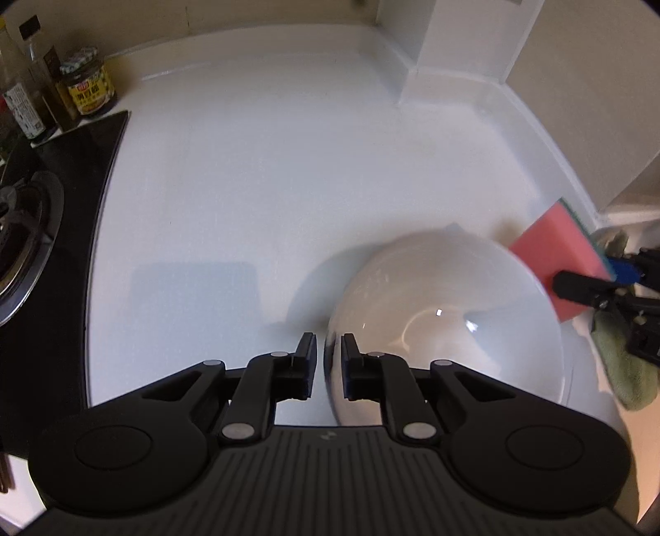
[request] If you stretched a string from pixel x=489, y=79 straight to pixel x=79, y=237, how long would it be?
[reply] 485 mm
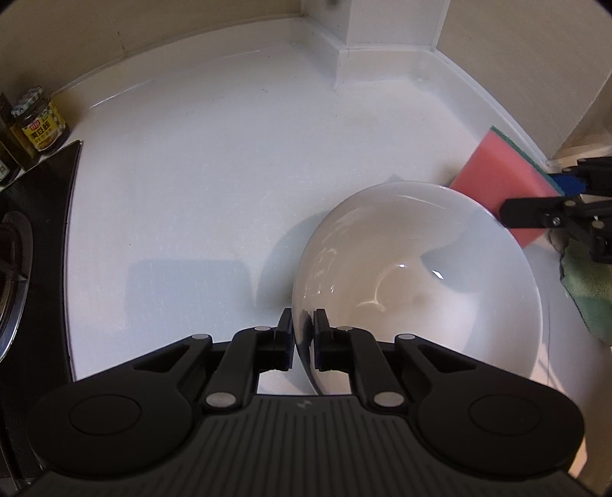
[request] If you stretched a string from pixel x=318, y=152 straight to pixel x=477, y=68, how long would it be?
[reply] 212 mm
